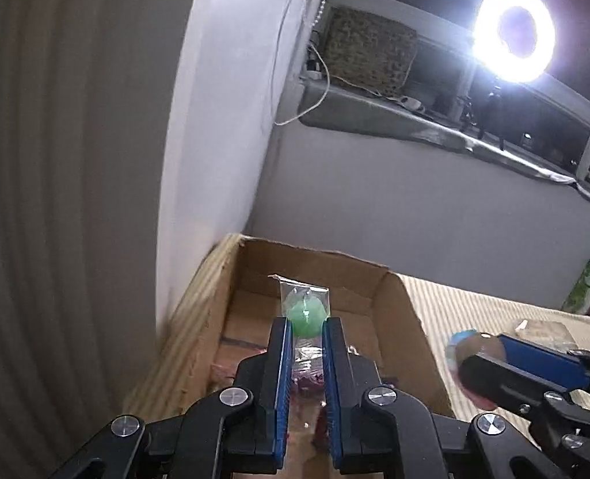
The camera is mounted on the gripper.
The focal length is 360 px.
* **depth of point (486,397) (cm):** 11.8
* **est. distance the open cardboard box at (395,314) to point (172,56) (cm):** 28.6
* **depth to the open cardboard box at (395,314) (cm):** 32.6
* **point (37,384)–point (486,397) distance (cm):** 38.8
